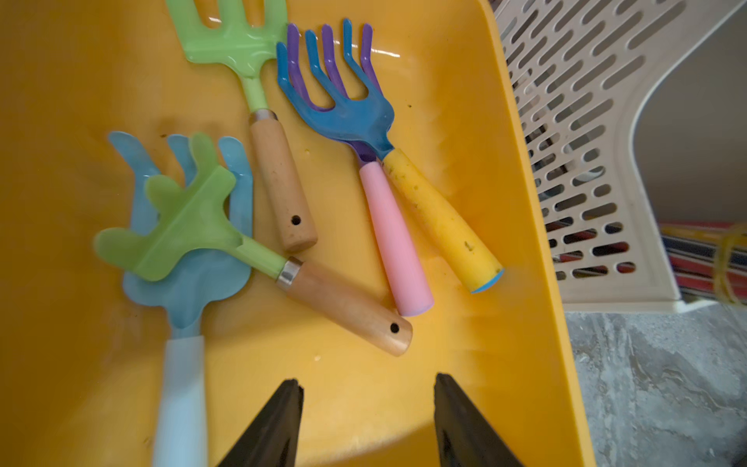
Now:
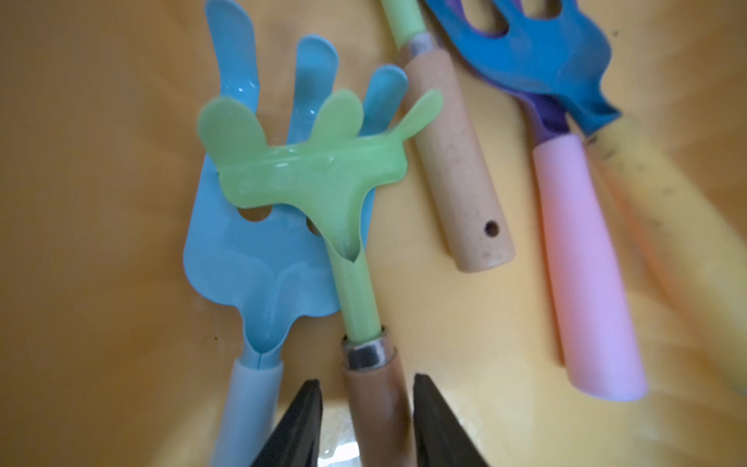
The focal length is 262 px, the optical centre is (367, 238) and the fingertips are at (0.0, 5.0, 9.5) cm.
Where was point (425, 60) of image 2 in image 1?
[260, 124]
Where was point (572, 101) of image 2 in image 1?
[370, 144]
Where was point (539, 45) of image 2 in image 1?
[355, 114]
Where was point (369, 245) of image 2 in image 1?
[253, 231]
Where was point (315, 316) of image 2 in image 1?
[222, 299]
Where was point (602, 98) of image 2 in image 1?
[387, 141]
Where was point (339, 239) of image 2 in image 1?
[226, 241]
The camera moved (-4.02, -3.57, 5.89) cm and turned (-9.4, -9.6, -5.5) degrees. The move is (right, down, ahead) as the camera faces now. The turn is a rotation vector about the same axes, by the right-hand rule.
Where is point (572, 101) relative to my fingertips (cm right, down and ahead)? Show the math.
In image 1: (370, 144)
Lens distortion: small
With the camera's turn undone = (370, 144) rotated by (9.4, 9.6, 5.5) degrees = (429, 92)
Shift in x = 429 - 572 = -143 px
Pixels from centre = 429 - 367 = 62 px
Depth = (focal length × move right - pixels from centre × move ahead) / shift = (262 × (-4.02) - 62 × 5.89) / (-143) = (-1053.24 - 365.18) / (-143) = -1418.42 / (-143) = 9.9 cm
Right of the camera ≈ 7.8 cm
Down from the camera ≈ -4.9 cm
Offset = (right, down, depth) - fingertips = (7.8, -4.9, 9.9) - (0.0, 5.0, 9.5) = (7.8, -9.9, 0.4) cm
Would the fingertips close on that exact spot? no
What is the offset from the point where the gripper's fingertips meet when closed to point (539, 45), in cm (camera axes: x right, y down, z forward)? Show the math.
In image 1: (355, 114)
Lens distortion: small
With the camera's turn undone = (355, 114) rotated by (9.4, 9.6, 5.5) degrees = (416, 56)
Shift in x = 416 - 539 = -123 px
Pixels from centre = 416 - 367 = 49 px
Depth = (focal length × move right - pixels from centre × move ahead) / shift = (262 × (-4.02) - 49 × 5.89) / (-123) = (-1053.24 - 288.61) / (-123) = -1341.85 / (-123) = 10.9 cm
Right of the camera ≈ 7.2 cm
Down from the camera ≈ -7.6 cm
Offset = (right, down, depth) - fingertips = (7.2, -7.6, 10.9) - (0.0, 5.0, 9.5) = (7.2, -12.6, 1.4) cm
Would the fingertips close on that exact spot? no
